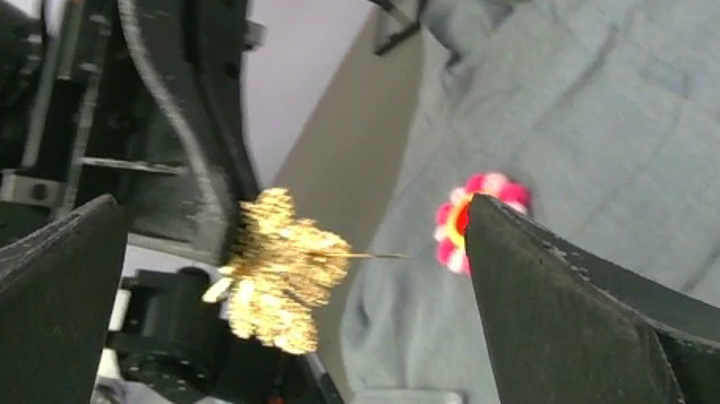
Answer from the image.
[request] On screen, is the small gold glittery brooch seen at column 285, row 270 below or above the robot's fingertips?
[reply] below
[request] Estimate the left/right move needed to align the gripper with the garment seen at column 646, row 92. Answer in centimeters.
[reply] right by 19.5 cm
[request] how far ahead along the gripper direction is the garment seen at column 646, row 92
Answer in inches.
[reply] around 6.2 in
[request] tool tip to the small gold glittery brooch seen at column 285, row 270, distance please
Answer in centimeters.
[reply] around 1.6 cm
